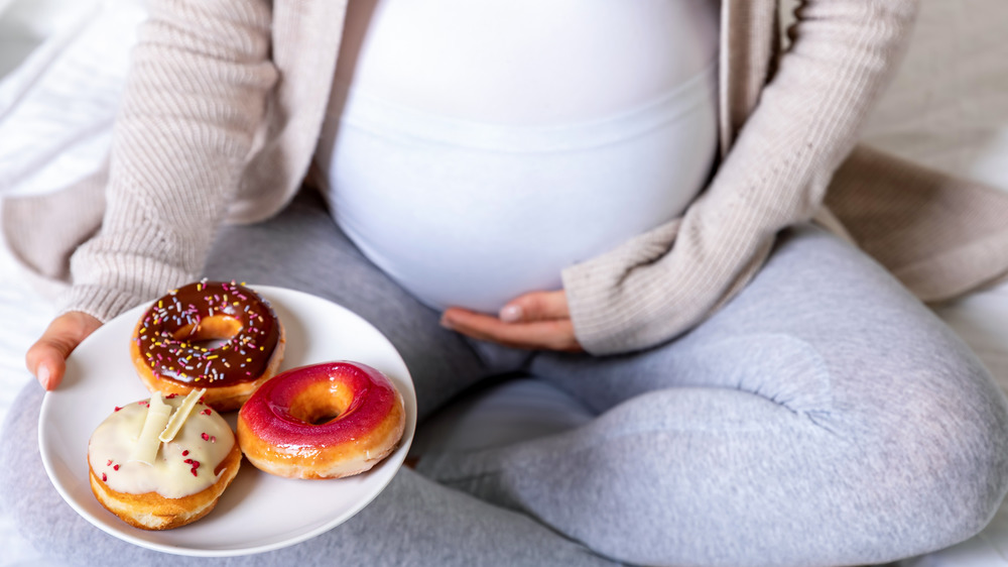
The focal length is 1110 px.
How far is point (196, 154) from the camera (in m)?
0.811
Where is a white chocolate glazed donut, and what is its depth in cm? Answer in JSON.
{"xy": [168, 471], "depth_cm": 60.0}
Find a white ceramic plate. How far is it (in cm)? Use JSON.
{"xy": [253, 488], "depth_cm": 62.8}
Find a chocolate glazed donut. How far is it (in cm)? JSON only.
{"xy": [191, 351], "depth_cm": 66.2}
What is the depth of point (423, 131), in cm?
82.7
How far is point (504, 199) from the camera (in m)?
0.842
